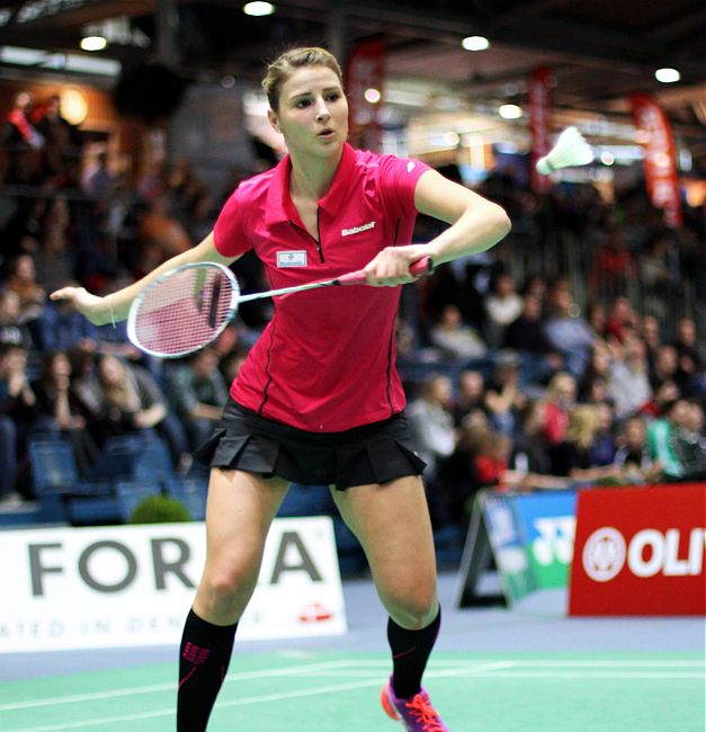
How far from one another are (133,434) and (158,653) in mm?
3377

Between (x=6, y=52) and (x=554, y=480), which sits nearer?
(x=554, y=480)

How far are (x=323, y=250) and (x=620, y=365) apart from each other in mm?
12766

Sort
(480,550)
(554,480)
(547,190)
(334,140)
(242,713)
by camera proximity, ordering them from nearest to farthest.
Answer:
(334,140) < (242,713) < (480,550) < (554,480) < (547,190)

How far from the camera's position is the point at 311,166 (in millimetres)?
4047

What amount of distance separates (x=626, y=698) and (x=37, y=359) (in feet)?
21.8

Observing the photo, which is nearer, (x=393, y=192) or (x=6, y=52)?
(x=393, y=192)

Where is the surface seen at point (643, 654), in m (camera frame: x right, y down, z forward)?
(1.48, 1.47, 7.41)

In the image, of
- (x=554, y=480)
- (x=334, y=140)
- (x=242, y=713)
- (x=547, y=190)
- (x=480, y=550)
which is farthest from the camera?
(x=547, y=190)

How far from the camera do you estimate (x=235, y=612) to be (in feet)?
13.0

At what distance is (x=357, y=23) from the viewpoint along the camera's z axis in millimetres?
16234

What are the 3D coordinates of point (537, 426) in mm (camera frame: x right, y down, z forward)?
(1699, 554, 13391)

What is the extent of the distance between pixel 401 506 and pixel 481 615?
19.1ft

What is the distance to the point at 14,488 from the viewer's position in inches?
415

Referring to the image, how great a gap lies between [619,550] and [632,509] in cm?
27

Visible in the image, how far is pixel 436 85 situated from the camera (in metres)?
22.0

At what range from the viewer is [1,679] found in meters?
7.11

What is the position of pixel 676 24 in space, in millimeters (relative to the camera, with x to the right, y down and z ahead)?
(4126, -4363, 18578)

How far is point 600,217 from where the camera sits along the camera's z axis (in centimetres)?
2020

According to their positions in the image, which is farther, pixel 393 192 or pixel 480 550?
pixel 480 550

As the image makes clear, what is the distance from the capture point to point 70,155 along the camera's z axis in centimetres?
1502

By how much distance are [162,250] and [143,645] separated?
559 cm

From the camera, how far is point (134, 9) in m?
17.1
